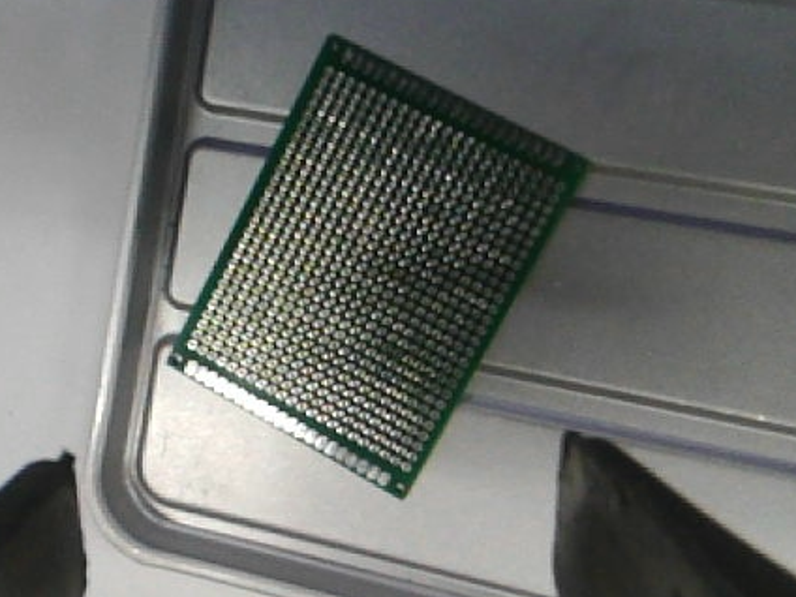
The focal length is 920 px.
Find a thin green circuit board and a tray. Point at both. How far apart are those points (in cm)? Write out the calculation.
Thin green circuit board: at (400, 216), depth ≈ 19.4 cm
Tray: at (708, 316), depth ≈ 18.4 cm
Gap across the image ≈ 6.3 cm
Depth gap = 19.4 - 18.4 = 1.0 cm
Straight-line distance = √(gap across the image² + depth gap²) = √(6.3² + 1.0²) = 6.4 cm
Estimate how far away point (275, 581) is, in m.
0.206
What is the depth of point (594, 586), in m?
0.103
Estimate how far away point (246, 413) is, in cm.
20.5
